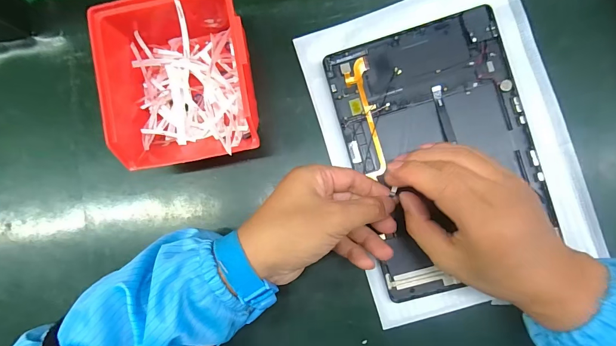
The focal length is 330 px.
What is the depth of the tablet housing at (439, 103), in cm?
30.0
